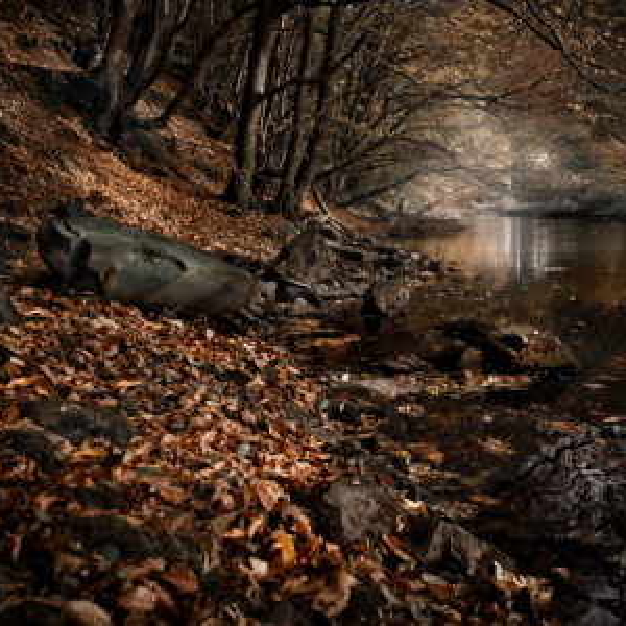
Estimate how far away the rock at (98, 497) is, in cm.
281.4
